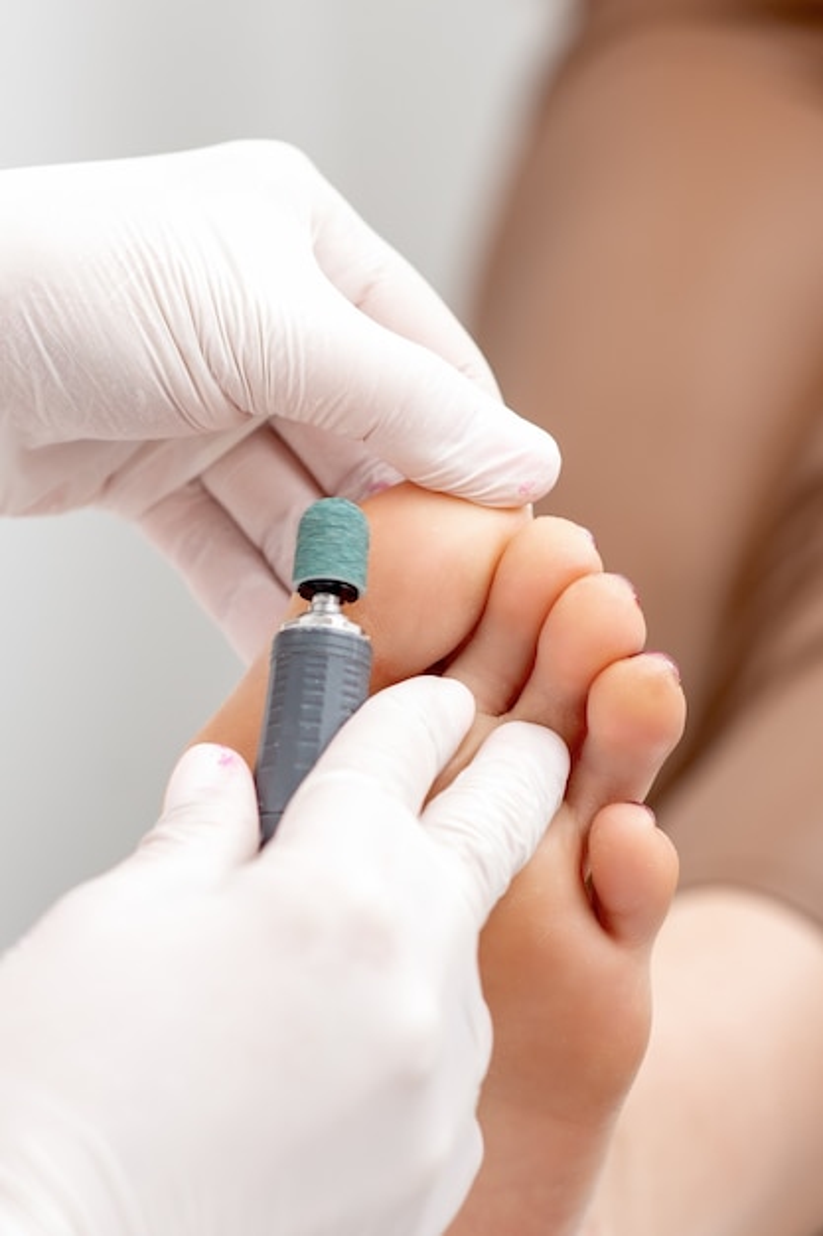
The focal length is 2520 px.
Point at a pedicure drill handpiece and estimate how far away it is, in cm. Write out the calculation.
Pixel: (314, 656)
Endpoints: (267, 838), (346, 502)
Apparent size = sqrt((346 - 267)**2 + (838 - 502)**2) = 345 px
True size ~ 6.9 cm
Distance from the camera = focal length * true size / apparent size = 2520 * 6.9 / 345 = 50.4 cm
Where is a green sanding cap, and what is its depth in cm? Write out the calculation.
Pixel: (332, 549)
Endpoints: (328, 589), (336, 498)
Apparent size = sqrt((336 - 328)**2 + (589 - 498)**2) = 91 px
True size ~ 1.9 cm
Distance from the camera = focal length * true size / apparent size = 2520 * 1.9 / 91 = 52.6 cm
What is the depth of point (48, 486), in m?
0.64
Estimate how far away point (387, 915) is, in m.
0.46
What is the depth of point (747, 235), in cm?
75.8
